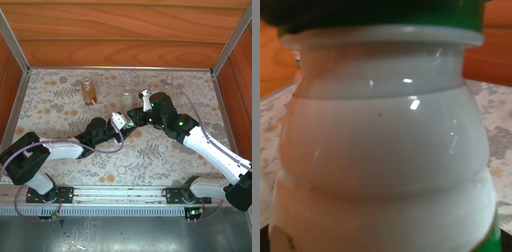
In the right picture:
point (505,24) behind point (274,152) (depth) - 0.13 meters
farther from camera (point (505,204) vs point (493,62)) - Point (493,62)
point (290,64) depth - 0.61 meters
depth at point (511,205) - 0.27 meters
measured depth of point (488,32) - 0.52 meters
